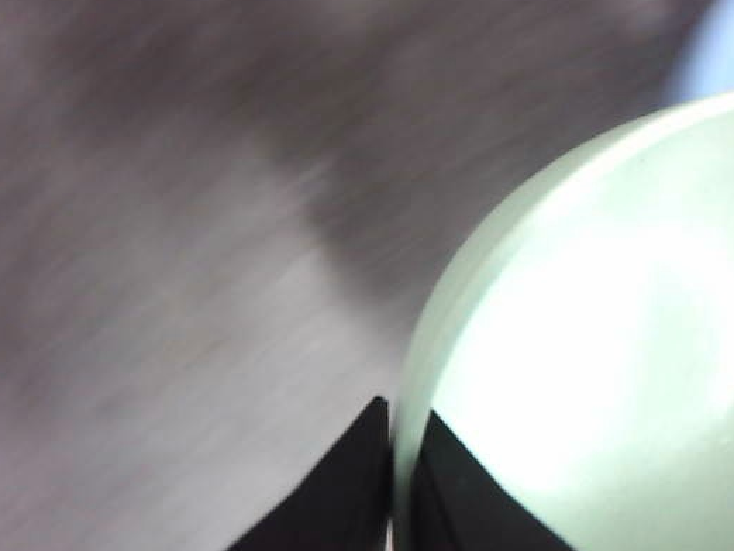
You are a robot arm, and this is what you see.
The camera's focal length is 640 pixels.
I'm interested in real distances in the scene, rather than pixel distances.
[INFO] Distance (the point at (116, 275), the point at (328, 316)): 65 millimetres
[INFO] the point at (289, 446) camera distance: 213 millimetres
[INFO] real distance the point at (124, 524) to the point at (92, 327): 63 millimetres
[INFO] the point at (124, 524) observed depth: 206 millimetres
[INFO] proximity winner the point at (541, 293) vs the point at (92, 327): The point at (541, 293)
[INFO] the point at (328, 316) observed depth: 209 millimetres
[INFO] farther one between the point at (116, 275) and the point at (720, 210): The point at (116, 275)
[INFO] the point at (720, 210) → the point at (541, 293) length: 41 millimetres
